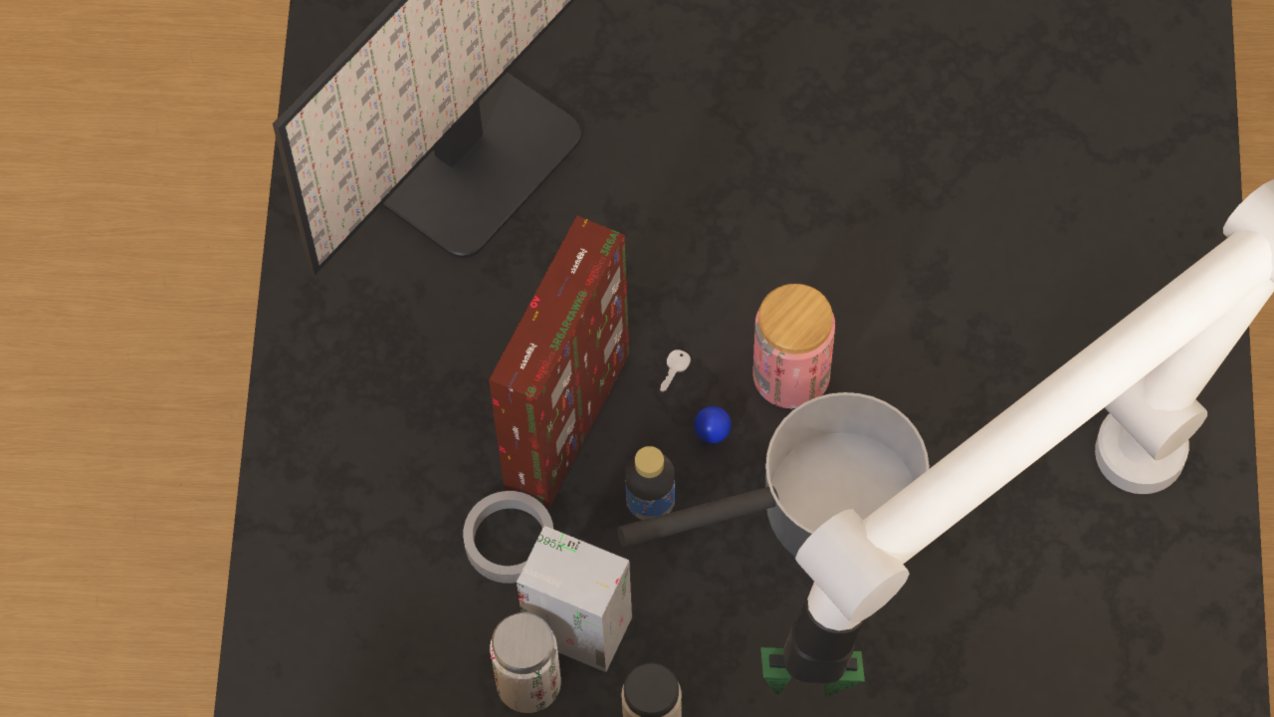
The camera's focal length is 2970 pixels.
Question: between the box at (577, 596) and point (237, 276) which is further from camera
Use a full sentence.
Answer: Between the box at (577, 596) and point (237, 276), the one lying at greater depth is point (237, 276).

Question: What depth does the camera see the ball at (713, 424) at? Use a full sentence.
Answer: The distance from the camera to the ball at (713, 424) is 3.18 m.

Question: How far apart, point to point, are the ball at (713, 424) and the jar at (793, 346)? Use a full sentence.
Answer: Taking depth into account, the ball at (713, 424) and the jar at (793, 346) are 0.14 m apart.

